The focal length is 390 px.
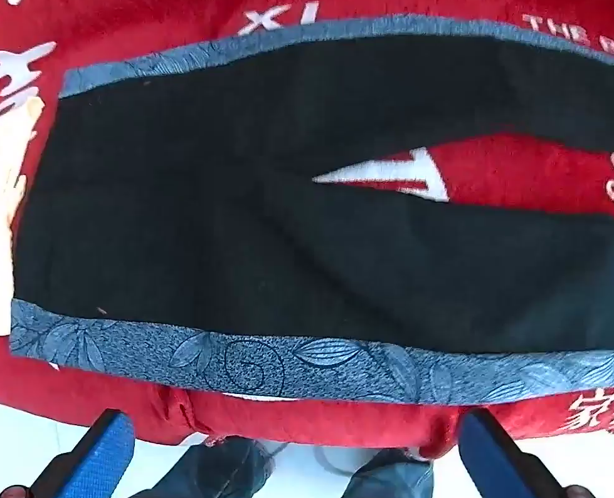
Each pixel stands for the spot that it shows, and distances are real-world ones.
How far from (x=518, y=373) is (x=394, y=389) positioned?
6.8 cm

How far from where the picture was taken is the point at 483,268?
7.48 inches

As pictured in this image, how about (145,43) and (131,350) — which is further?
(145,43)

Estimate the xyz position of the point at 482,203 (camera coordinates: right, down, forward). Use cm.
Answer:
(10.1, -2.9, 20.6)

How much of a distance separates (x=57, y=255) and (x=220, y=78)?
0.582ft

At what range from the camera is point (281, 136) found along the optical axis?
236mm

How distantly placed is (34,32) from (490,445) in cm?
50.9

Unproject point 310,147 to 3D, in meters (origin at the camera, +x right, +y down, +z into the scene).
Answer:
(0.002, -0.062, 0.229)

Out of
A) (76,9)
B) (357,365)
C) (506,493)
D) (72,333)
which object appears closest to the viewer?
(506,493)

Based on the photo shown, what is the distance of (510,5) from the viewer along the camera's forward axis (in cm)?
24.4

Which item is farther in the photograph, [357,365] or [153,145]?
[153,145]

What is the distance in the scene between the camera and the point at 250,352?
198 mm

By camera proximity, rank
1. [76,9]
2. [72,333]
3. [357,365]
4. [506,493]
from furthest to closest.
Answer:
1. [76,9]
2. [72,333]
3. [357,365]
4. [506,493]

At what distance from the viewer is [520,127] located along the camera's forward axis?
0.211m

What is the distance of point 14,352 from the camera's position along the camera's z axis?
0.235 metres

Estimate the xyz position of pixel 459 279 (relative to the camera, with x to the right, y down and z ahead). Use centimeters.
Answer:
(7.9, 1.4, 19.0)

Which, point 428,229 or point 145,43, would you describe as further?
point 145,43

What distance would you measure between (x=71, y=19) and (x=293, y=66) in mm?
265

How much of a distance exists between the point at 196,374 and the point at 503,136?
23.4 cm

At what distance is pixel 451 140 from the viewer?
219mm

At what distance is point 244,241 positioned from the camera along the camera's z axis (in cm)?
21.7

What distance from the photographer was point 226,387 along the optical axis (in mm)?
198

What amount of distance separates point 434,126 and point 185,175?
0.161m
